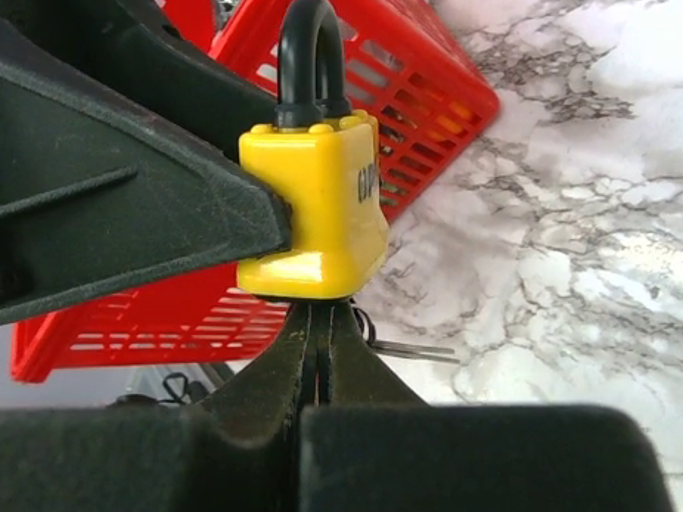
The depth of the spot at pixel (633,37) is 0.387 meters.
When the spot at pixel (519,288) and the spot at pixel (400,256) are compared by distance to the camera, the closer is the spot at pixel (519,288).
A string stretched from the spot at pixel (400,256) to the spot at pixel (570,21) would measure 0.232 meters.
The z-distance from the camera to the spot at pixel (570,21) is 0.428 meters.
